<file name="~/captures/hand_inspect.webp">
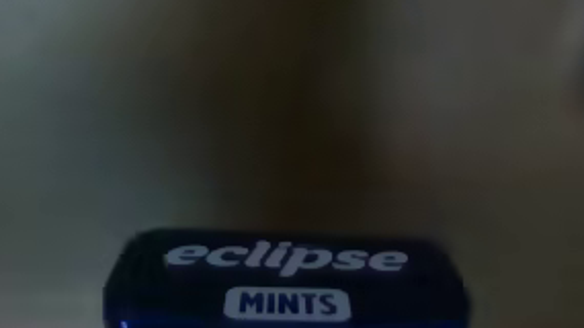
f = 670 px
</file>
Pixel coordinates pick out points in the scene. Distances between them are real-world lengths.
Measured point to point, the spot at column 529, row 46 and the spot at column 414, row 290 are eight centimetres apart.
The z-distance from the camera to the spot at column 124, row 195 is thirteen centimetres.
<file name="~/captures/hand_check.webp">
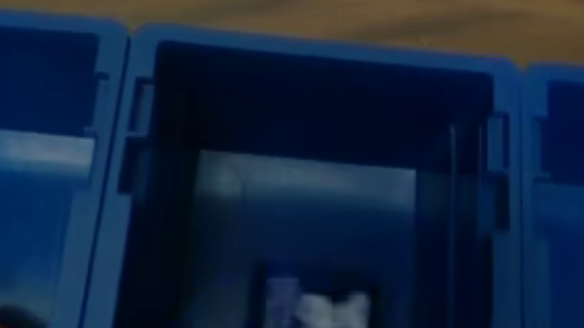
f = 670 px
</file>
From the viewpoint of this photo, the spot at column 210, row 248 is twenty-three centimetres away.
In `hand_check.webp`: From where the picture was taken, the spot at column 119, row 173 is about fifteen centimetres away.
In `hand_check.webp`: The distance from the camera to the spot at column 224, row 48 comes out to seventeen centimetres.
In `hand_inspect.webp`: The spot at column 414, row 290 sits seven centimetres from the camera.
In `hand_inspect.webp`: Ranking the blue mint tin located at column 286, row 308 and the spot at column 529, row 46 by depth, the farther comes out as the spot at column 529, row 46.
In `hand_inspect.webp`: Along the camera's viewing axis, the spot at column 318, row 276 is seven centimetres out.
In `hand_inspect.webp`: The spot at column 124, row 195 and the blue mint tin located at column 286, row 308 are eight centimetres apart.
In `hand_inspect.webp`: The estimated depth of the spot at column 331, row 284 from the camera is seven centimetres.
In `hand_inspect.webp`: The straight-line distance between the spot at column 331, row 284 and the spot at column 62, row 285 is nine centimetres.
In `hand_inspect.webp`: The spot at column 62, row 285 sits fourteen centimetres from the camera.
